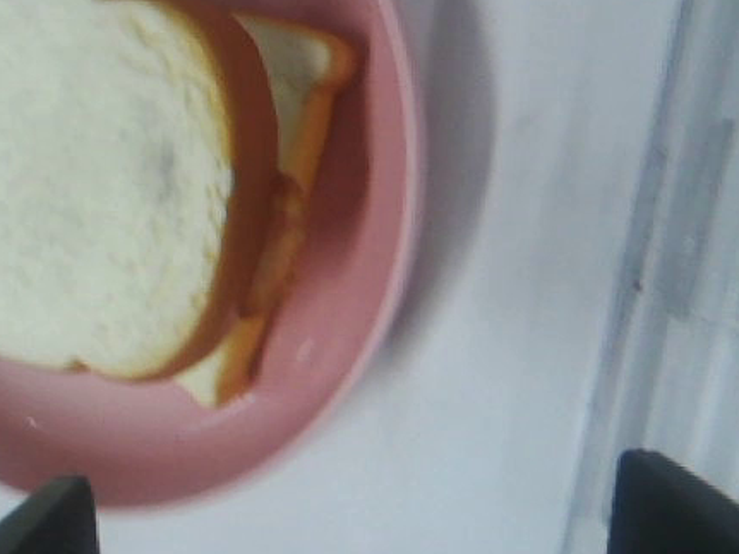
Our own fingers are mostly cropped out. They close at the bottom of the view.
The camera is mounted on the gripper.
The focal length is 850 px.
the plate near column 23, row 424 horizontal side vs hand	left
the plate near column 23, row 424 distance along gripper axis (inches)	5.8
